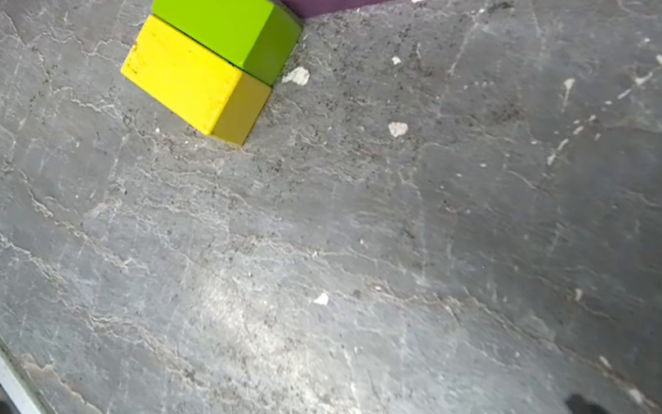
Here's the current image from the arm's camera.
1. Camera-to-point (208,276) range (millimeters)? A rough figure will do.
253mm
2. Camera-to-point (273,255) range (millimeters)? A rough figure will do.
243mm
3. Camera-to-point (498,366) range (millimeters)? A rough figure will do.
209mm
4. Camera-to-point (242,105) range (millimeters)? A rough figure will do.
233mm
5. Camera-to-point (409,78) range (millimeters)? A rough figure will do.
227mm
